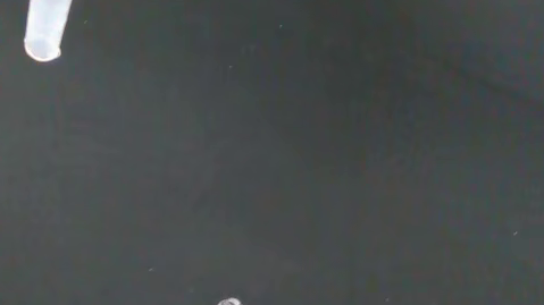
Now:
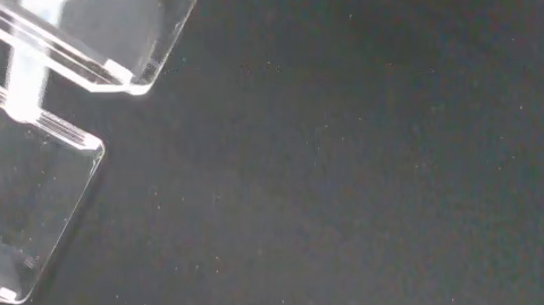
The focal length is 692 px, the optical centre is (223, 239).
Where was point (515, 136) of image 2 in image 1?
[323, 71]
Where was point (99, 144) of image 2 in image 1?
out of view
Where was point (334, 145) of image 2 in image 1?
[155, 89]
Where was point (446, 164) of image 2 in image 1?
[261, 98]
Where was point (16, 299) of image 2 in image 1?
out of view
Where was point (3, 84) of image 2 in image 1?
out of view
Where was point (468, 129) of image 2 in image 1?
[279, 69]
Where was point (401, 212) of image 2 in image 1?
[223, 138]
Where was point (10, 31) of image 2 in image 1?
out of view
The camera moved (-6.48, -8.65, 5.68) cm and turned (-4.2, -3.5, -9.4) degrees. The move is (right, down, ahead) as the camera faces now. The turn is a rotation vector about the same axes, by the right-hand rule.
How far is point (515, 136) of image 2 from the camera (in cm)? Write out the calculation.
In image 1: (323, 71)
Lens distortion: small
Without the rotation = (323, 71) rotated by (4.2, 3.5, 9.4) degrees = (400, 37)
Parallax in x = 400 − 515 = -115 px
Pixels from centre = 400 − 223 = 177 px
Depth = (focal length × move right − pixels from centre × move ahead) / parallax = (692 × (-6.48) − 177 × 5.68) / (-115) = (-4484.16 − 1005.36) / (-115) = -5489.52 / (-115) = 47.7 cm
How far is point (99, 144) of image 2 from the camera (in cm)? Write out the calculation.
In image 1: out of view, so can't triangulate
Depth ≈ 35.7 cm
